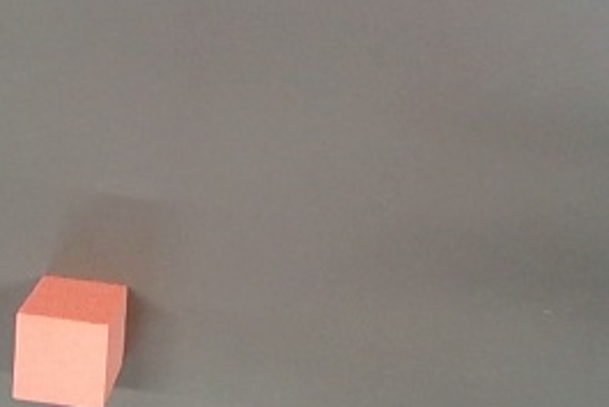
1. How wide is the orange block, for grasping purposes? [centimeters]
Looks like 7.1 cm.
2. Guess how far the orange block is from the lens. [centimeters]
57.0 cm, roughly.
